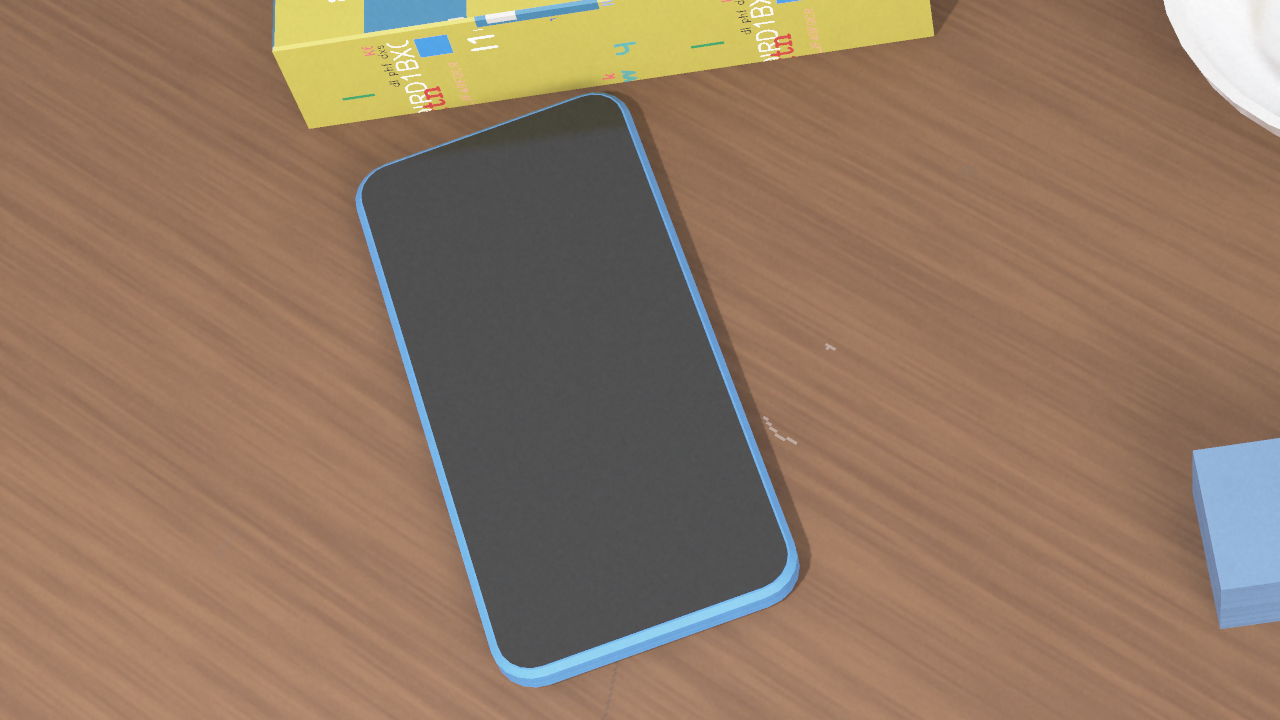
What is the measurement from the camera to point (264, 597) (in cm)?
65.9

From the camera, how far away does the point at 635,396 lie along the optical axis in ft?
2.17

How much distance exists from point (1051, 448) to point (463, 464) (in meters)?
0.14

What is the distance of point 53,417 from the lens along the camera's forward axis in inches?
27.40

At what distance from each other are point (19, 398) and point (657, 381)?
169mm

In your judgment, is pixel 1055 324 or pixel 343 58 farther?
pixel 343 58

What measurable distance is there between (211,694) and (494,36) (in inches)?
7.18

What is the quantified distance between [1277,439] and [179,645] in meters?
0.26

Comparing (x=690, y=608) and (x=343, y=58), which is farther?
(x=343, y=58)

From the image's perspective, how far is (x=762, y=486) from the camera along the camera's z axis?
642 mm

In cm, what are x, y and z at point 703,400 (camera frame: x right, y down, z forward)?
(1.5, 1.0, 65.6)

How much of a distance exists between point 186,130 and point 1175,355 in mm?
272

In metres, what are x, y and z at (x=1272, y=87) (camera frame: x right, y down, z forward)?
(0.157, -0.068, 0.674)

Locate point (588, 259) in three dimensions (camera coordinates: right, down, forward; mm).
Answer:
(-13, -25, 682)

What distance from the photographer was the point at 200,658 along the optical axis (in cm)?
65.3

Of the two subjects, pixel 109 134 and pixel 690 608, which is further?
pixel 109 134

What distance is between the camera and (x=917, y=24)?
2.308 feet

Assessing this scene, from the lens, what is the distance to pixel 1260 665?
0.61m

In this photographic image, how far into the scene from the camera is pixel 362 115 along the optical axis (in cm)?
72.4

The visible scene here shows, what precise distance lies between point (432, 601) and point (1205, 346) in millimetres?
195

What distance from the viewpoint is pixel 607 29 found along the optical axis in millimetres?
698
